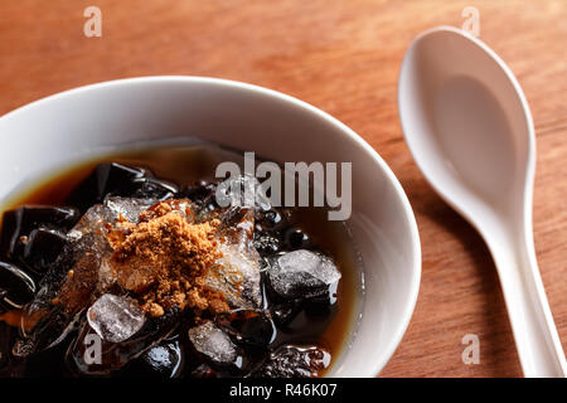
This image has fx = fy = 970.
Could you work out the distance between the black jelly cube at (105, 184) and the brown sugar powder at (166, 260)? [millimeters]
My estimate is 42 millimeters.
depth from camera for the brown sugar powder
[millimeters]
Roughly 253 millimeters from the viewpoint.
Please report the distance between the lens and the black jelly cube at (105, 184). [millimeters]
282 millimeters from the camera.
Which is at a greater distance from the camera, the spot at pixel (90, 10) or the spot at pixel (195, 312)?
My answer is the spot at pixel (90, 10).
